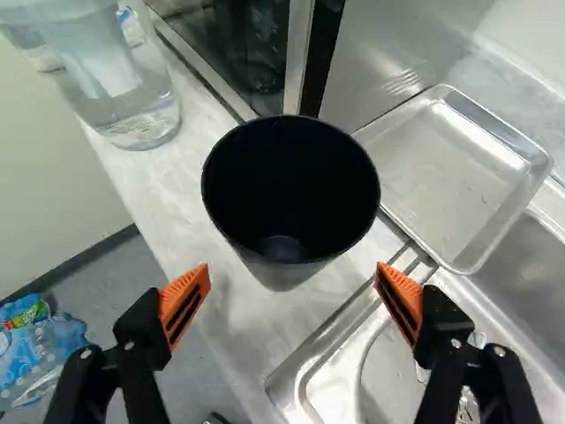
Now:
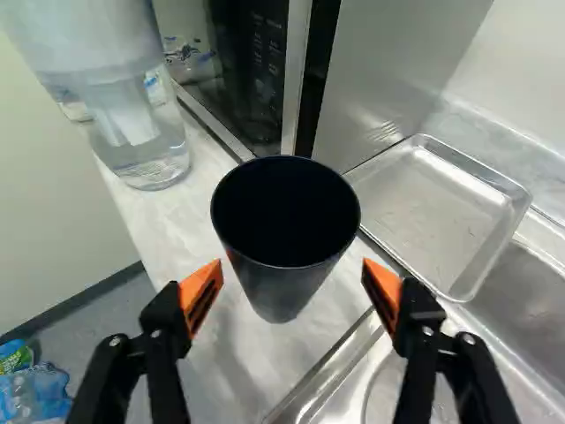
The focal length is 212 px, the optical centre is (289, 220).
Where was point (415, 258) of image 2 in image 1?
[422, 227]
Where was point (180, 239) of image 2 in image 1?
[176, 205]
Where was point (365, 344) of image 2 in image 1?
[364, 312]
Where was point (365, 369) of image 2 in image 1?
[362, 337]
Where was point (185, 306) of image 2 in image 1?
moved
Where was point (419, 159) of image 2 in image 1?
[438, 115]
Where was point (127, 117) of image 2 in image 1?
[100, 63]
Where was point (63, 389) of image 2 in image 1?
[82, 336]
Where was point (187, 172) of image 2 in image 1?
[178, 128]
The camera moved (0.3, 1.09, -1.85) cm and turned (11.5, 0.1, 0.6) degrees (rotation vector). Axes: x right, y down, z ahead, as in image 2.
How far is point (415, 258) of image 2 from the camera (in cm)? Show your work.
In image 1: (422, 227)
Lens distortion: small
Corrected for the turn = (422, 227) rotated by (-11.5, -0.1, -0.6) degrees = (425, 269)
Disparity in y = 269 - 258 = 11 px
Pixels from centre = 269 - 220 = 49 px
Depth = (focal length * move down - pixels from centre * move ahead) / disparity = (212 * 1.09 - 49 * (-1.85)) / 11 = (231.08 - (-90.65)) / 11 = 321.73 / 11 = 29.2 cm
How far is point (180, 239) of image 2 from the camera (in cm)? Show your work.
In image 1: (176, 205)
Lens distortion: small
Corrected for the turn = (176, 205) rotated by (-11.5, -0.1, -0.6) degrees = (175, 249)
Disparity in y = 249 - 239 = 10 px
Pixels from centre = 249 - 220 = 29 px
Depth = (focal length * move down - pixels from centre * move ahead) / disparity = (212 * 1.09 - 29 * (-1.85)) / 10 = (231.08 - (-53.65)) / 10 = 284.73 / 10 = 28.5 cm
